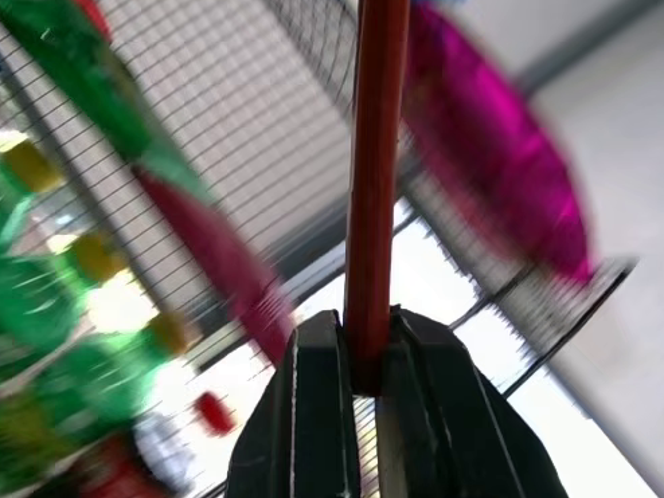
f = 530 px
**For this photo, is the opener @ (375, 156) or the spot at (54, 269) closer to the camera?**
opener @ (375, 156)

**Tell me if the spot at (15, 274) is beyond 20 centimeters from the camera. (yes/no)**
Yes

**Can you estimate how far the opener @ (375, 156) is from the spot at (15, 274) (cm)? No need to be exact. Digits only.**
26

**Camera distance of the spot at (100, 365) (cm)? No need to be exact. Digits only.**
30

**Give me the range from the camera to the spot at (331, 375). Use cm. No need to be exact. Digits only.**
7

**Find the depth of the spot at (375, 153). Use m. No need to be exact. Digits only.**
0.08

